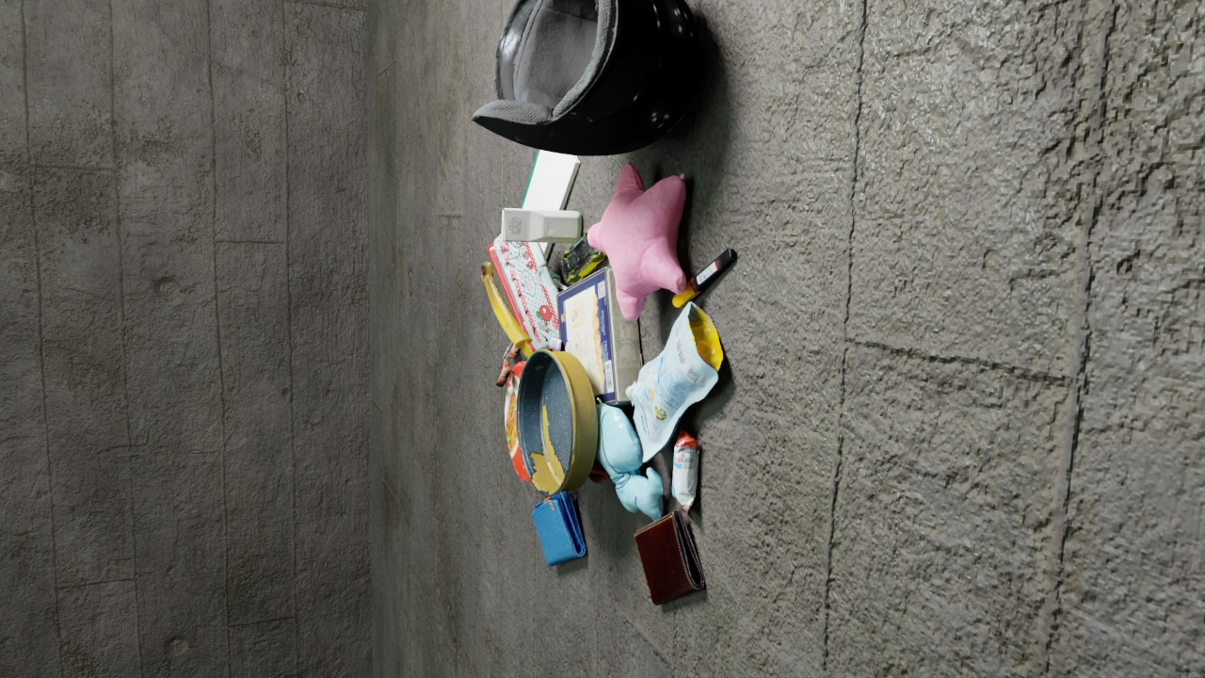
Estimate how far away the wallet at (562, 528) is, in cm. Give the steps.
Opposite edges: (551, 496), (570, 561)
True size parallel to the image plane ≈ 10.7 cm
Size in the image = sqrt((570 - 551)^2 + (561 - 496)^2) = 68 px
Focal length ≈ 860 px
Distance = focal length * true size / size in the image = 860 * 10.7 / 68 = 135.3 cm
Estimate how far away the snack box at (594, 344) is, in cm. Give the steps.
Opposite edges: (571, 285), (628, 403)
True size parallel to the image plane ≈ 18.2 cm
Size in the image = sqrt((628 - 571)^2 + (403 - 285)^2) = 131 px
Distance = focal length * true size / size in the image = 860 * 18.2 / 131 = 119.5 cm
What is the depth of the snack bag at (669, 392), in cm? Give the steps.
Opposite edges: (692, 302), (642, 461)
True size parallel to the image plane ≈ 19.5 cm
Size in the image = sqrt((692 - 642)^2 + (461 - 302)^2) = 167 px
Distance = focal length * true size / size in the image = 860 * 19.5 / 167 = 100.4 cm
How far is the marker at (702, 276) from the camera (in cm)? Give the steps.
Opposite edges: (674, 307), (735, 250)
True size parallel to the image plane ≈ 9.3 cm
Size in the image = sqrt((735 - 674)^2 + (307 - 250)^2) = 83 px
Distance = focal length * true size / size in the image = 860 * 9.3 / 83 = 96.4 cm
